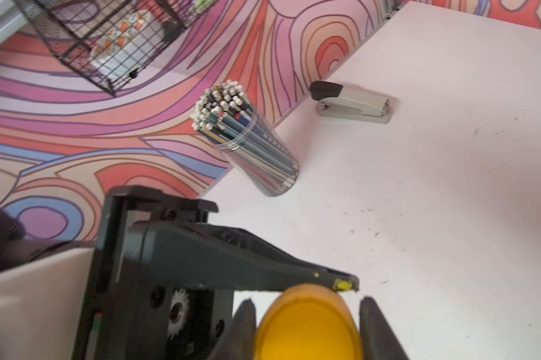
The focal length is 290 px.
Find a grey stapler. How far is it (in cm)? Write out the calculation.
Location: (343, 102)
Edge pixels: (312, 96), (389, 107)
Size in pixels = sqrt((389 - 312)**2 + (107 - 96)**2) = 78 px
Physical size ~ 14.2 cm
Depth = focal length * physical size / size in pixels = 290 * 14.2 / 78 = 52.8 cm
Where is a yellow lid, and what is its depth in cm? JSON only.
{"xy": [308, 345], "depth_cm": 8.4}
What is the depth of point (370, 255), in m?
0.387
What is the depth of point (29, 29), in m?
0.408
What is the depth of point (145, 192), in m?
0.136
